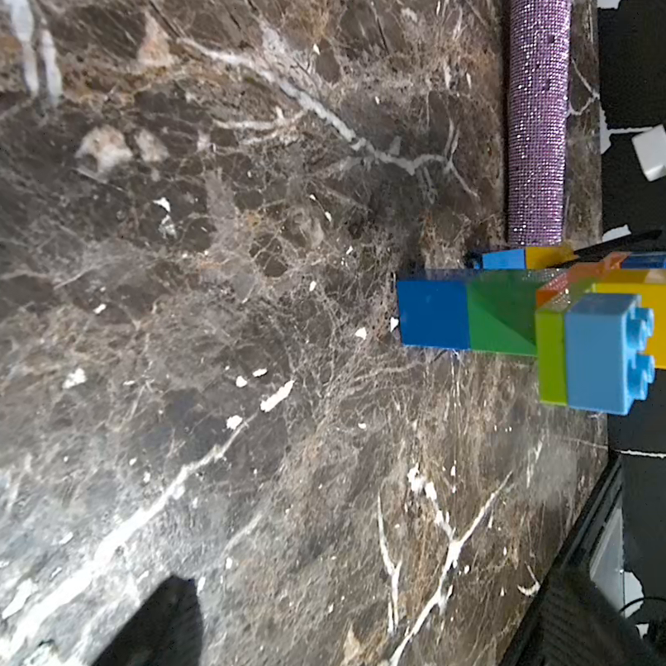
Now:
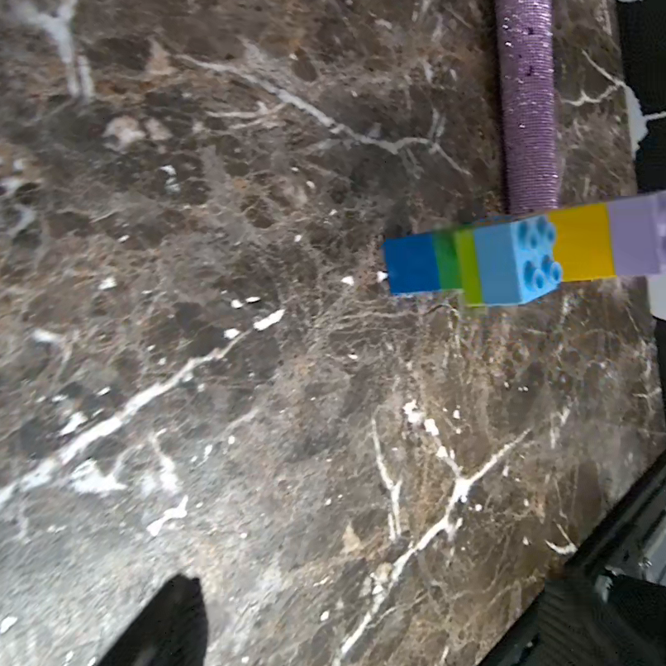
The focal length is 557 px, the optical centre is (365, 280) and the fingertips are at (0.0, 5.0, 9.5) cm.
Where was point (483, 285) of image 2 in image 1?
[572, 383]
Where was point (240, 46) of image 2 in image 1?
[258, 31]
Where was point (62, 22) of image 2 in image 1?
out of view
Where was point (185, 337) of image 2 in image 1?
[177, 438]
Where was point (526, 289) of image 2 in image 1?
[626, 393]
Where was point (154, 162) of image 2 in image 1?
[144, 194]
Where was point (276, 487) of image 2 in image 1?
[277, 608]
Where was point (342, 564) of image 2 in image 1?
out of view
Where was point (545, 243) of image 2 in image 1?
[644, 335]
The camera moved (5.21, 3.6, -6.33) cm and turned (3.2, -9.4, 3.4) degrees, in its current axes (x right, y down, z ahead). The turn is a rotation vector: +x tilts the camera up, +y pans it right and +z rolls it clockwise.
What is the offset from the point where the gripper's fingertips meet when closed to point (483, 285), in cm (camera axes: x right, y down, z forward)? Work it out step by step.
In image 1: (572, 383)
Lens distortion: small
Corrected for the turn = (572, 383) rotated by (-3.2, 9.4, -3.4) degrees = (695, 409)
Disparity in x = 695 - 483 = 212 px
Pixels from centre = 695 - 365 = 330 px
Depth = (focal length * move right - pixels from centre * move ahead) / disparity = (557 * 5.21 - 330 * (-6.33)) / 212 = (2901.97 - (-2088.9)) / 212 = 4990.87 / 212 = 23.5 cm
Right of the camera = (x - centre x) * depth / focal length = (483 - 365) * 23.5 / 557 = 5.0 cm
Down from the camera = (y - centre y) * depth / focal length = (285 - 280) * 23.5 / 557 = 0.2 cm
Offset = (right, down, depth) - fingertips = (5.0, 0.2, 23.5) - (0.0, 5.0, 9.5) = (5.0, -4.8, 14.0) cm
Would closing now pinch that exact spot? no
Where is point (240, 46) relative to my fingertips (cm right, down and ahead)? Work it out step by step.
In image 1: (258, 31)
Lens distortion: small
Corrected for the turn = (258, 31) rotated by (-3.2, 9.4, -3.4) degrees = (339, 76)
Disparity in x = 339 - 240 = 99 px
Pixels from centre = 339 - 365 = -26 px
Depth = (focal length * move right - pixels from centre * move ahead) / disparity = (557 * 5.21 - (-26) * (-6.33)) / 99 = (2901.97 - 164.58) / 99 = 2737.39 / 99 = 27.7 cm
Right of the camera: about -6.2 cm
Down from the camera: about -10.9 cm
Offset = (right, down, depth) - fingertips = (-6.2, -10.9, 27.7) - (0.0, 5.0, 9.5) = (-6.2, -15.9, 18.2) cm
Would closing now pinch that exact spot? no
